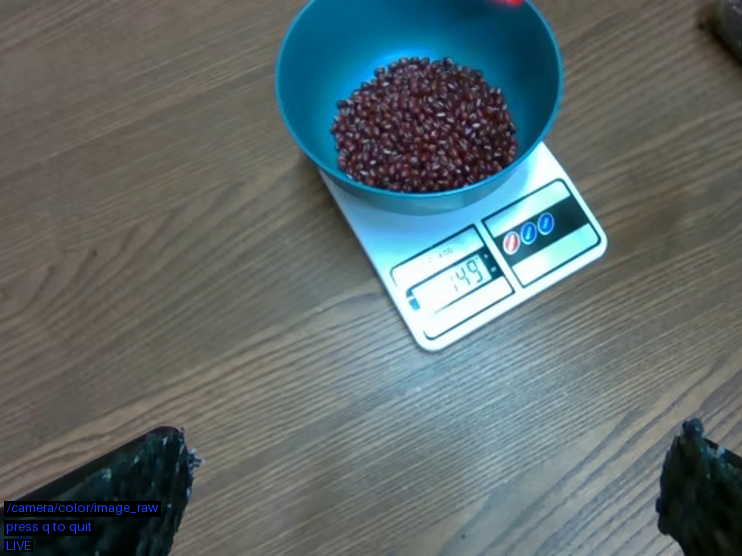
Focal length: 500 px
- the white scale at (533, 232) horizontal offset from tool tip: Right: 69 mm.
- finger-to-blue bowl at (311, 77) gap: 292 mm.
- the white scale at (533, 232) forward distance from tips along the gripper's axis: 260 mm.
